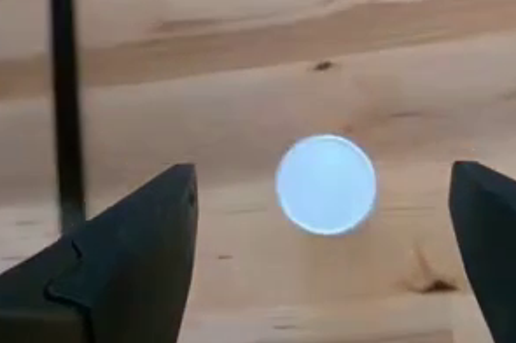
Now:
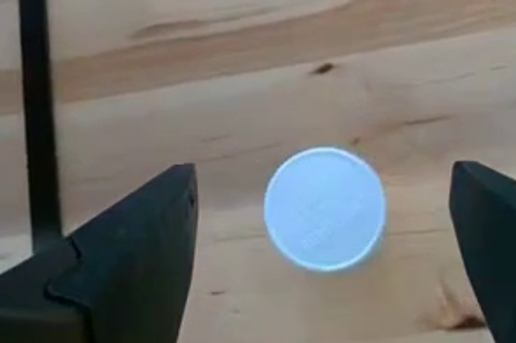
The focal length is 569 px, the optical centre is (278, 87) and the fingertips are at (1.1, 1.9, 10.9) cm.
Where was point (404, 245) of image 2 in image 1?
[389, 219]
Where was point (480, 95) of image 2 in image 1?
[457, 94]
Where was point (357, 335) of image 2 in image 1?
[345, 294]
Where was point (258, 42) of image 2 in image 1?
[266, 41]
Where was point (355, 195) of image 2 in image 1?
[350, 175]
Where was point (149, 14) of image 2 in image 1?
[169, 11]
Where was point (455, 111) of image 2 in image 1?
[436, 106]
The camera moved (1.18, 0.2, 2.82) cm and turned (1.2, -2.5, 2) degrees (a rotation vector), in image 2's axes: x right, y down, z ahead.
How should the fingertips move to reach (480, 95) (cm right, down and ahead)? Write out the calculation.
Match in image 1: (457, 94)
Lens distortion: small
Without the rotation = (457, 94) rotated by (-1.2, 2.5, -2) degrees = (485, 99)
Disparity in x = 485 - 480 = 5 px, too small to triangulate
Depth ~ 18.5 cm
Right of the camera = (x - centre x) * depth / focal length = (480 - 278) * 18.5 / 569 = 6.6 cm
Down from the camera = (y - centre y) * depth / focal length = (95 - 87) * 18.5 / 569 = 0.3 cm
Offset = (right, down, depth) - fingertips = (6.6, 0.3, 18.5) - (1.1, 1.9, 10.9) = (5.5, -1.6, 7.6) cm
Is that point where the fingertips would close? no
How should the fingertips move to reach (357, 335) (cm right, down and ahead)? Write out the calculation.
Match in image 1: (345, 294)
Lens distortion: small
Without the rotation = (345, 294) rotated by (-1.2, 2.5, -2) degrees = (378, 306)
Disparity in y = 306 - 335 = -29 px
Pixels from centre = 306 - 87 = 219 px
Depth = (focal length * move down - pixels from centre * move ahead) / disparity = (569 * 0.2 - 219 * 2.82) / (-29) = (113.8 - 617.58) / (-29) = -503.78 / (-29) = 17.4 cm
Right of the camera = (x - centre x) * depth / focal length = (357 - 278) * 17.4 / 569 = 2.4 cm
Down from the camera = (y - centre y) * depth / focal length = (335 - 87) * 17.4 / 569 = 7.6 cm
Offset = (right, down, depth) - fingertips = (2.4, 7.6, 17.4) - (1.1, 1.9, 10.9) = (1.3, 5.7, 6.5) cm
Is that point where the fingertips would close? no
